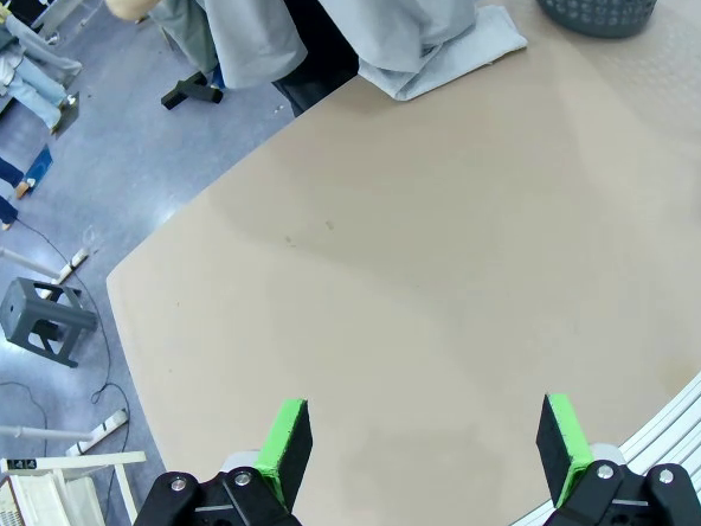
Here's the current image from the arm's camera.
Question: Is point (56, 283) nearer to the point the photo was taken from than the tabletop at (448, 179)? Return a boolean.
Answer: False

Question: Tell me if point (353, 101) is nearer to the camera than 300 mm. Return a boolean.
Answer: False

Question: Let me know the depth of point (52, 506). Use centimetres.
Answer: Approx. 107.8 cm

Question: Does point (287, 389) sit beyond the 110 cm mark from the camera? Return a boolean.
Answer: False

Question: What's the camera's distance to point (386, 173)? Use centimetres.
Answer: Approx. 52.9 cm

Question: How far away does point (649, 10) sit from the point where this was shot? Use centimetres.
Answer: Approx. 41.3 cm

